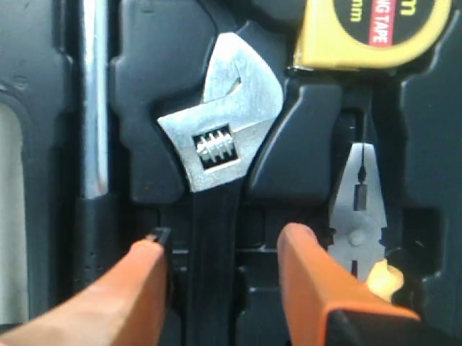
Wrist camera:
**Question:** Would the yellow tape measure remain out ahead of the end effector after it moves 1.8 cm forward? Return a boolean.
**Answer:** true

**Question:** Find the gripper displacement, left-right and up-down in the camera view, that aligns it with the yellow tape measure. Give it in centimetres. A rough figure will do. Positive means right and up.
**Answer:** (+4, +7)

